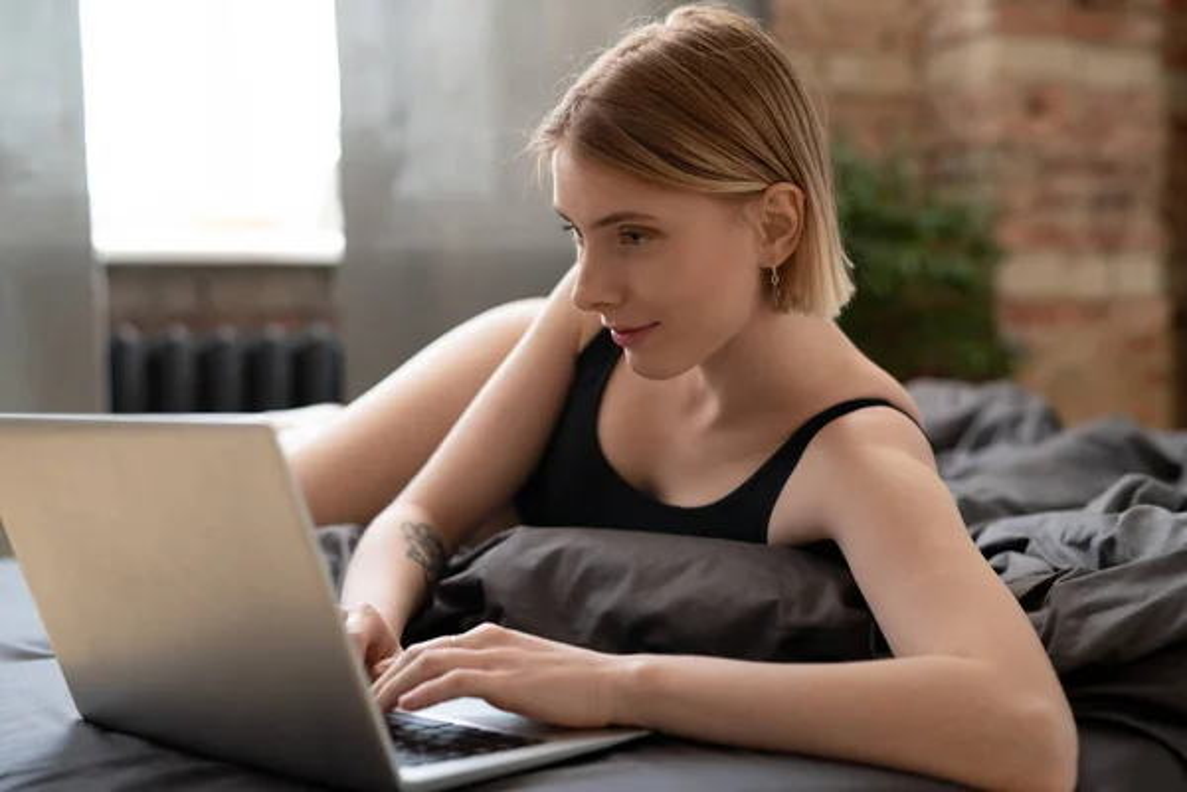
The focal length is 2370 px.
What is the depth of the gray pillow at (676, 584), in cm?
156.1
